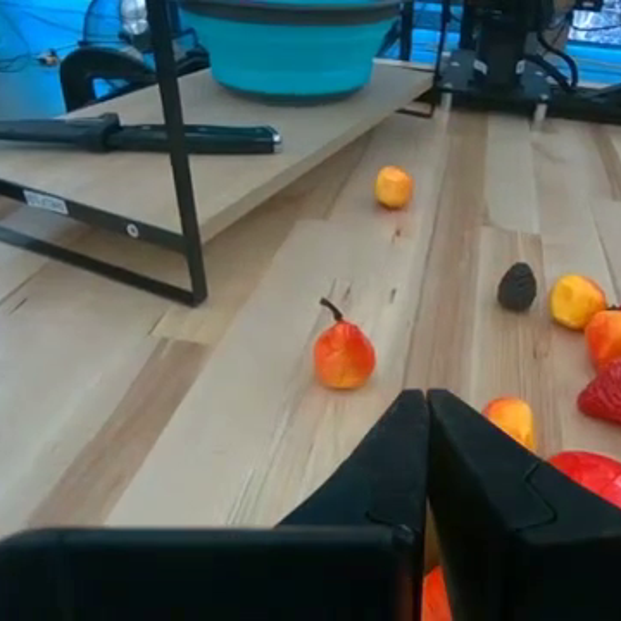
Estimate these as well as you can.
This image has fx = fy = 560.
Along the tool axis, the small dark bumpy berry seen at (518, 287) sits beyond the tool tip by 21.9 centimeters.
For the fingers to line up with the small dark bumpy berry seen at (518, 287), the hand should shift 6.9 centimeters right.
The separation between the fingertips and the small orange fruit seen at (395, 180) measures 32.8 centimeters.
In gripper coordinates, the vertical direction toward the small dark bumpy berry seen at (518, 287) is down.
